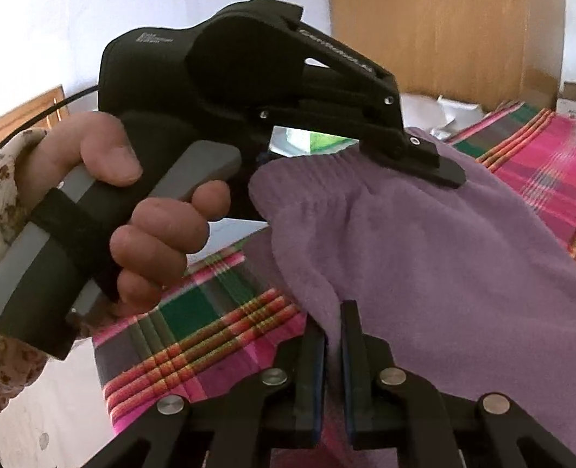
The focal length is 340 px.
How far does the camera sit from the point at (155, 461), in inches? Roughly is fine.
2 in
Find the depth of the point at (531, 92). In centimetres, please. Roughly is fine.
76 cm
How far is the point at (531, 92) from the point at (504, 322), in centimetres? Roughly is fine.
102 cm
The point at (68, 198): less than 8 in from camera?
Yes
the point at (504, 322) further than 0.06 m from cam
Yes
